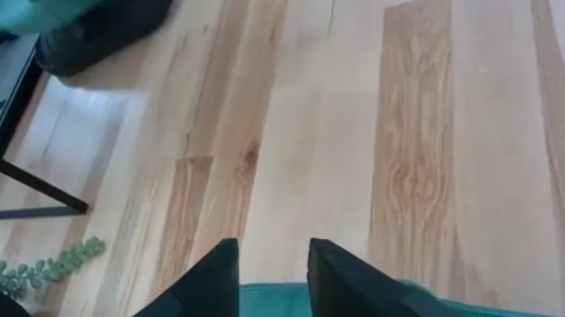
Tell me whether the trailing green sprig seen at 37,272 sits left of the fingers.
yep
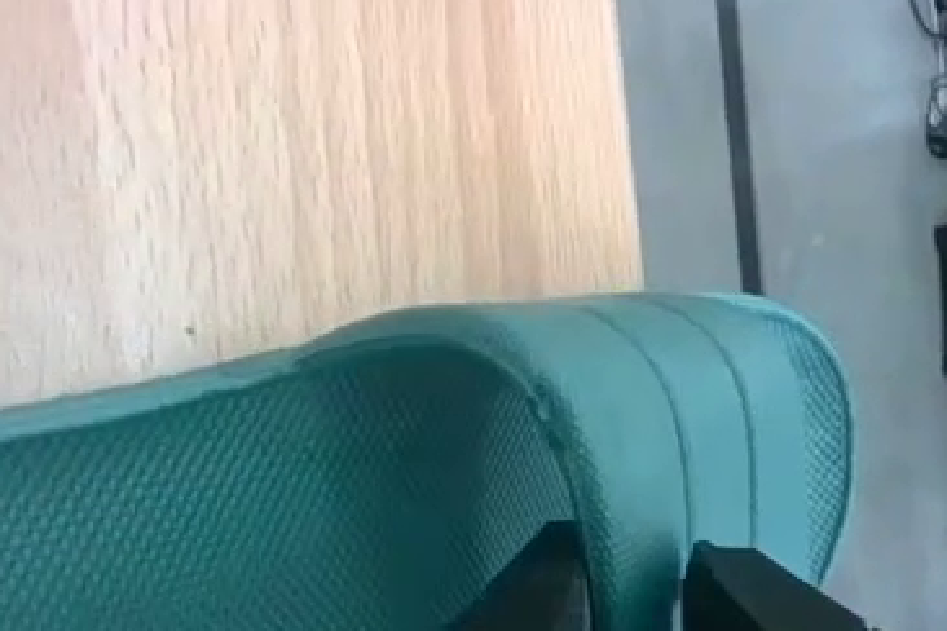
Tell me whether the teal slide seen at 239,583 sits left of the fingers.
yep
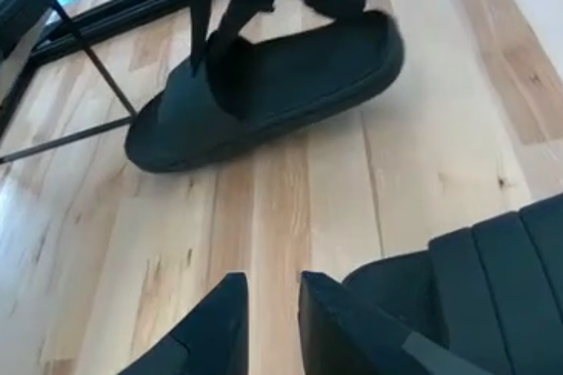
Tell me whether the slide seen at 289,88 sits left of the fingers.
nope
